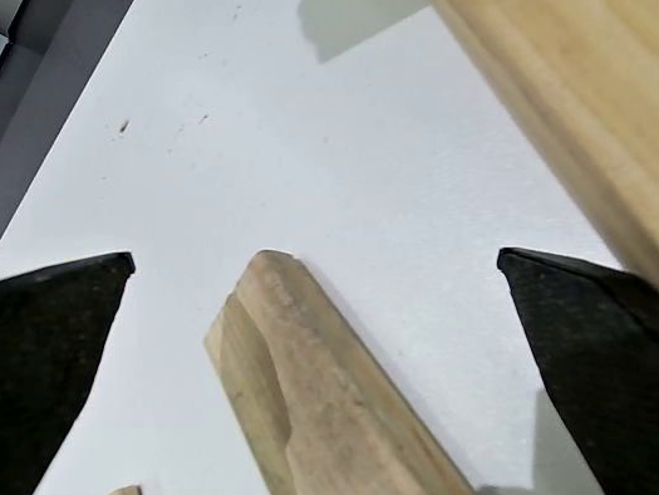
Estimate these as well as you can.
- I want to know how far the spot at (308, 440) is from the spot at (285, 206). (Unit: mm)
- approx 89 mm
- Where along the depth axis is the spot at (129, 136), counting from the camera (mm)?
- Maybe 267 mm.
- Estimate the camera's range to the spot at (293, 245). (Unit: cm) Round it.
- It's about 15 cm away.
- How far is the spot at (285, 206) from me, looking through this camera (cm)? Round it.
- It's about 16 cm away.
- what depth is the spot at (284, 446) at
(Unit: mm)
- About 116 mm from the camera.
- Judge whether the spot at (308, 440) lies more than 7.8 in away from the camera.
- No
